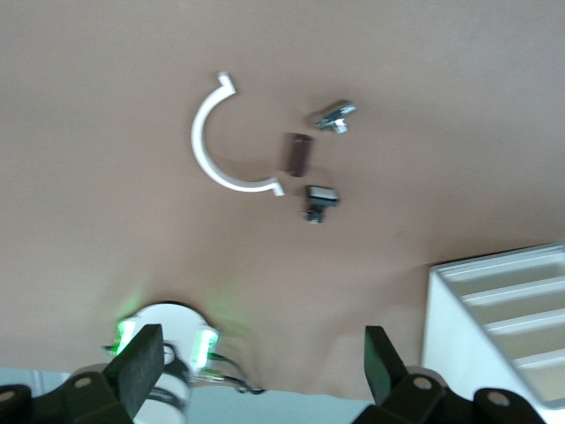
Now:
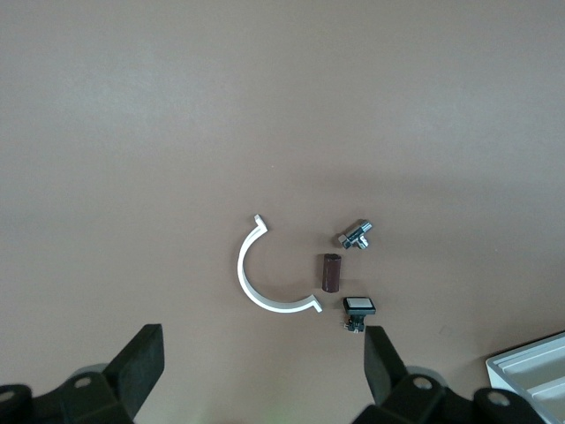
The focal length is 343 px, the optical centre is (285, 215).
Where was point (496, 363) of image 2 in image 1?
[440, 271]
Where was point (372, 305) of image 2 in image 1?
[336, 197]
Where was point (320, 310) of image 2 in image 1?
[279, 194]
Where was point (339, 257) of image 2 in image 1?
[310, 139]
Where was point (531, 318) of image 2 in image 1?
[484, 234]
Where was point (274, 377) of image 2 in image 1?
[222, 255]
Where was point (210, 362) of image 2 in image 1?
[156, 232]
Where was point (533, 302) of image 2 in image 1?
[492, 220]
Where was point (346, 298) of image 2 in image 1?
[310, 186]
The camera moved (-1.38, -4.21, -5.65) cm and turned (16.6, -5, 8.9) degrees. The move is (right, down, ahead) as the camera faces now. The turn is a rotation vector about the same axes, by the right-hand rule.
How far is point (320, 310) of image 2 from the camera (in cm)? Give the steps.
In image 1: (279, 194)
Lens distortion: small
Corrected for the turn = (279, 194) rotated by (-16.6, 5, -8.9) degrees = (314, 293)
Parallax in y = 293 - 310 = -17 px
Pixels from centre = 293 - 215 = 78 px
Depth = (focal length * move down - pixels from centre * move ahead) / parallax = (343 * (-4.21) - 78 * (-5.65)) / (-17) = (-1444.03 - (-440.7)) / (-17) = -1003.33 / (-17) = 59.0 cm
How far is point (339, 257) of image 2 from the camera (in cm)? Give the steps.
In image 1: (310, 139)
Lens distortion: small
Corrected for the turn = (310, 139) rotated by (-16.6, 5, -8.9) degrees = (335, 234)
Parallax in y = 234 - 257 = -23 px
Pixels from centre = 234 - 215 = 19 px
Depth = (focal length * move down - pixels from centre * move ahead) / parallax = (343 * (-4.21) - 19 * (-5.65)) / (-23) = (-1444.03 - (-107.35)) / (-23) = -1336.68 / (-23) = 58.1 cm
